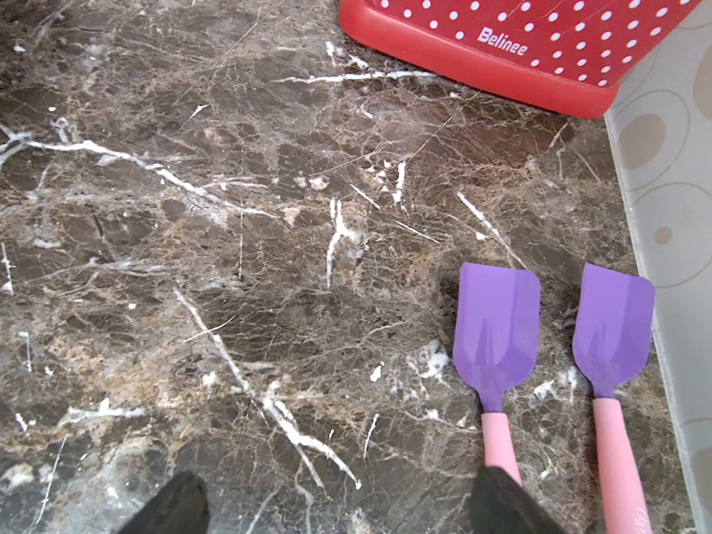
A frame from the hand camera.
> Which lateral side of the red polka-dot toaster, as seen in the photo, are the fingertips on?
Left.
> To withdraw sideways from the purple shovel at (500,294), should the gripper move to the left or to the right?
Left.
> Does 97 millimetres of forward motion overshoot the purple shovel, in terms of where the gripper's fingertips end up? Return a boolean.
False
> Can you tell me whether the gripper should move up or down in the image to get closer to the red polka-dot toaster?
Up.
